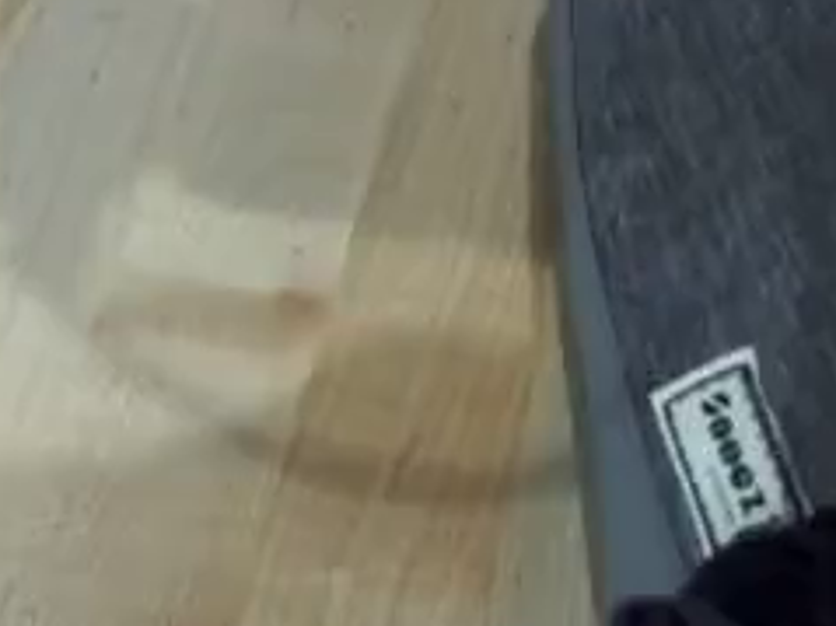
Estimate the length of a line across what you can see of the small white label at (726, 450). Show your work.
Actual size ≈ 2.0 cm
Edge pixels: (672, 468), (779, 434)
Apparent size = √((779 - 672)² + (468 - 434)²) = 112 px
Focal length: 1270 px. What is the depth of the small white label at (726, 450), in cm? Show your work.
Distance = focal length × actual size / apparent size = 1270 × 2.0 / 112 = 22.7 cm
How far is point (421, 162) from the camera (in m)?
0.298
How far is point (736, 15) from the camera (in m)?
0.226
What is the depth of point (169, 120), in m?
0.293
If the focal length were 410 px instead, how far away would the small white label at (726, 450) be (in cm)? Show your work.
Distance = focal length × actual size / apparent size = 410 × 2.0 / 112 = 7.3 cm
